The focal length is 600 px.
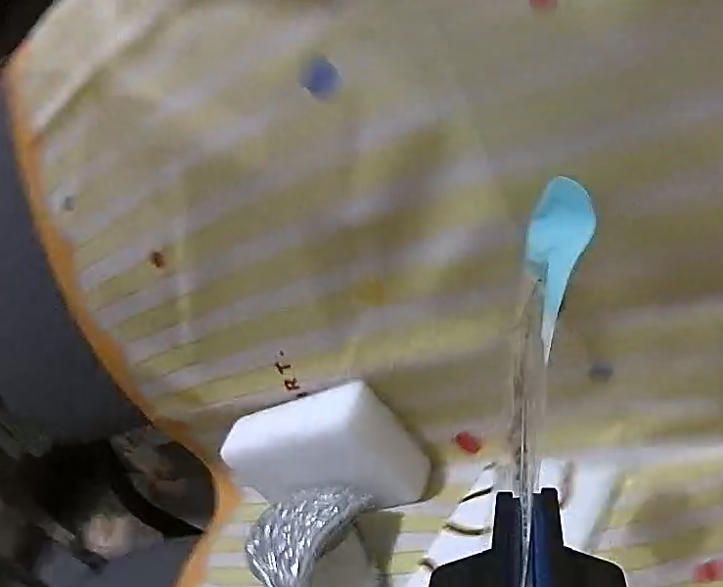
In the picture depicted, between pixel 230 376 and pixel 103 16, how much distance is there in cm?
22.2

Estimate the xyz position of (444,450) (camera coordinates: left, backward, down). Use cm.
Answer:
(-4.5, -32.7, 8.7)

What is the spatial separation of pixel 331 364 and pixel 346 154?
0.11 meters

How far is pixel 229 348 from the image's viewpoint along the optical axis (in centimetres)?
33.6

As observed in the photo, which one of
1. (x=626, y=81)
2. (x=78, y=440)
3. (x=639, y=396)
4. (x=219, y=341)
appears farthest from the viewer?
(x=78, y=440)

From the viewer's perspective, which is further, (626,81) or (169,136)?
(169,136)

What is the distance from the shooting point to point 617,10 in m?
0.17

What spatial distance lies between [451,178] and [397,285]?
6.0 centimetres

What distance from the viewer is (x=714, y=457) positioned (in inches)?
9.03

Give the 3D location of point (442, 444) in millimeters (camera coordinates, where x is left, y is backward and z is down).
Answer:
(-44, -326, 84)

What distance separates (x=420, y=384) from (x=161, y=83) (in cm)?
20.2

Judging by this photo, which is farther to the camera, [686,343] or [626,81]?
[686,343]

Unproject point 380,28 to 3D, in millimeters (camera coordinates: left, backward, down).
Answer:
(-2, -216, -101)

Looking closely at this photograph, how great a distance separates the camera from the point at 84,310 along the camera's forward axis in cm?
37.1

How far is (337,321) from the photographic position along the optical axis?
0.969 feet

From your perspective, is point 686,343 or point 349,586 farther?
point 349,586

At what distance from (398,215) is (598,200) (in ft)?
0.27

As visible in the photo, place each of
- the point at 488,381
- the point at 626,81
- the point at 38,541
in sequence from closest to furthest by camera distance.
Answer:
1. the point at 626,81
2. the point at 488,381
3. the point at 38,541

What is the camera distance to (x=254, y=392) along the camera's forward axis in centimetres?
34.8

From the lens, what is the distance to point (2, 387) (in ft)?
1.48

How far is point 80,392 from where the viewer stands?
41.2 cm

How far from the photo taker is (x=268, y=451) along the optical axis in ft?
1.06

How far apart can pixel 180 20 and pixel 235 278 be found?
13.3 centimetres
